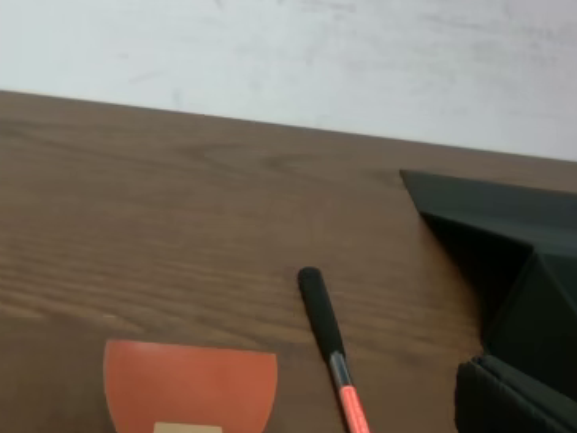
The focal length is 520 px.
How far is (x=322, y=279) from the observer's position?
39.3 centimetres

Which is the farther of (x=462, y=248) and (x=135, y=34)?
(x=135, y=34)

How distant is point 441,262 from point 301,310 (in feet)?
0.464

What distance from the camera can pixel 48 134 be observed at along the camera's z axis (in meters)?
0.503

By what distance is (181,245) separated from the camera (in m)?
0.395

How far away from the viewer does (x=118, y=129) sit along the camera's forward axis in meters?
0.540

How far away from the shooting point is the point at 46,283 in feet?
1.088

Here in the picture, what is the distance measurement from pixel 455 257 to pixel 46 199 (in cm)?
34.6

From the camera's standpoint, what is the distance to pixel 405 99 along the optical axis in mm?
610

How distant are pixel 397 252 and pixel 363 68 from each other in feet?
0.800

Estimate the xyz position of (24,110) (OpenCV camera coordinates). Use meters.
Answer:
(-0.296, -0.120, 0.538)

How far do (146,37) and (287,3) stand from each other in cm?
15.9

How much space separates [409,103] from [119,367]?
0.462 m

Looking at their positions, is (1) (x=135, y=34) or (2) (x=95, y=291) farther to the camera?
(1) (x=135, y=34)

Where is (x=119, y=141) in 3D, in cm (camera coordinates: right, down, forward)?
(-17.6, -7.8, 51.6)

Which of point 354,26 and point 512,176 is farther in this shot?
point 512,176

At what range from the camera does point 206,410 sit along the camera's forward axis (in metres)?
0.264

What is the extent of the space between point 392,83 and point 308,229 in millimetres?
244

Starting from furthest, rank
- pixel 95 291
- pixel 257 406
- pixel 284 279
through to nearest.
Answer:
1. pixel 284 279
2. pixel 95 291
3. pixel 257 406

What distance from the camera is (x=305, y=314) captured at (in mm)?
359

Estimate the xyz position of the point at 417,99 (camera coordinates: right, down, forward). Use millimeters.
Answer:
(144, -134, 611)

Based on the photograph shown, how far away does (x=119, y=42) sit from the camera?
0.554 metres

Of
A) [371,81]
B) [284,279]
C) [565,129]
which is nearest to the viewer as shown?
[284,279]
